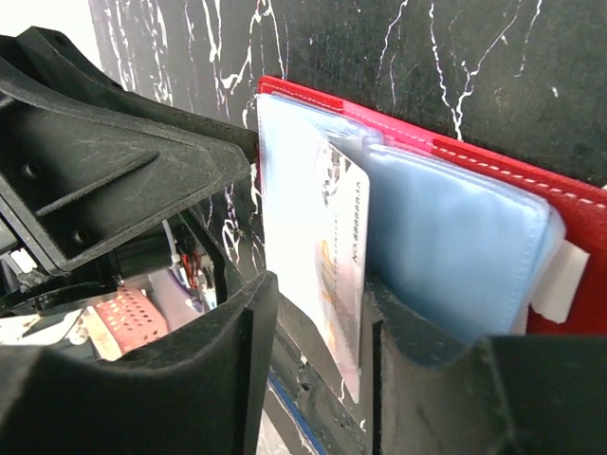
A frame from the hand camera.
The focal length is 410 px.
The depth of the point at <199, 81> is 25 cm.
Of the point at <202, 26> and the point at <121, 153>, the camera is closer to the point at <121, 153>.
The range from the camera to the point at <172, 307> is 61 cm.
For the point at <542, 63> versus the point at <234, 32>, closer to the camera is the point at <542, 63>.
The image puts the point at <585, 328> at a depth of 8 cm.
